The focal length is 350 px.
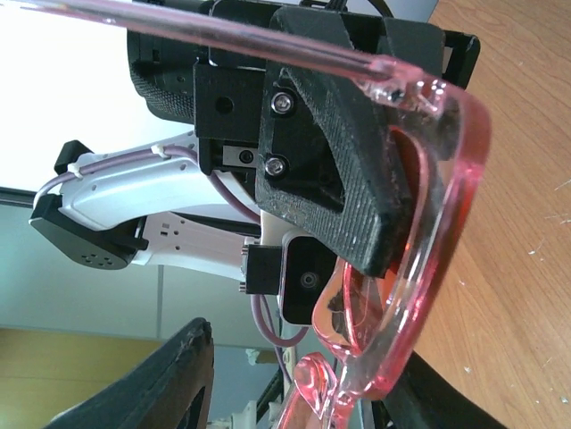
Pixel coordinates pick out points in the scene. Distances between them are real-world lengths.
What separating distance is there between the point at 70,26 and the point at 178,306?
3.579 ft

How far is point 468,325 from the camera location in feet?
1.090

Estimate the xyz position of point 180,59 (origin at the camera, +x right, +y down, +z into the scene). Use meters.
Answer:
(-0.054, -0.080, 0.181)

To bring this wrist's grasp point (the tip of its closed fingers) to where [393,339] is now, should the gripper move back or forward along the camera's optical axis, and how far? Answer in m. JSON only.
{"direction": "back", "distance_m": 0.038}

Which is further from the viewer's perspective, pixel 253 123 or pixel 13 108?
pixel 13 108

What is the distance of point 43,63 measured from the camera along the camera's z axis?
0.580m

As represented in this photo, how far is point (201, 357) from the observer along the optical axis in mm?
86

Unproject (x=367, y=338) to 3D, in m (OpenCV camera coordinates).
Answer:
(0.017, 0.026, 0.073)

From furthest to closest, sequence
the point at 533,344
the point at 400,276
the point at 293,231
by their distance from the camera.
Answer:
the point at 533,344 > the point at 293,231 > the point at 400,276

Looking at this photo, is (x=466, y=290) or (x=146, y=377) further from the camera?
(x=466, y=290)

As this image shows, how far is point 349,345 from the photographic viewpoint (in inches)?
3.04

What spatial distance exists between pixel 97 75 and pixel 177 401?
66.9 cm

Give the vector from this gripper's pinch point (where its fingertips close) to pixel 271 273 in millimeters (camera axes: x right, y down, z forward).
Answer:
(-8, -5, 63)

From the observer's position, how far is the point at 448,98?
49 mm

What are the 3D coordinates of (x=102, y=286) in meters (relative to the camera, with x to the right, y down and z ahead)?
(-0.685, 0.275, 1.297)

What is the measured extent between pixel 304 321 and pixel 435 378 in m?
0.099

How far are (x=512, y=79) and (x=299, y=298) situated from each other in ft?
1.023

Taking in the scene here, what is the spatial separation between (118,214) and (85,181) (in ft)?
0.130

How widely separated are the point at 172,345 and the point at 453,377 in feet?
1.159

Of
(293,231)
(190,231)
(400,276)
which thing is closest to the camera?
(400,276)

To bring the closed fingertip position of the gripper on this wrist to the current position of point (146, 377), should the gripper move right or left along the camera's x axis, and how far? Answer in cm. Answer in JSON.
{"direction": "left", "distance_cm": 2.6}

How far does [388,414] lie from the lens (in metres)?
0.077

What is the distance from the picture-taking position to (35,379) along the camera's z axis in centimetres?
158.6

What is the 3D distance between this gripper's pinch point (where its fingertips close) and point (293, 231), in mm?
65

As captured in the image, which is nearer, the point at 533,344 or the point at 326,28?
the point at 326,28

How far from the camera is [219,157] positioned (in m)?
0.145

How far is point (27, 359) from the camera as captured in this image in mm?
1571
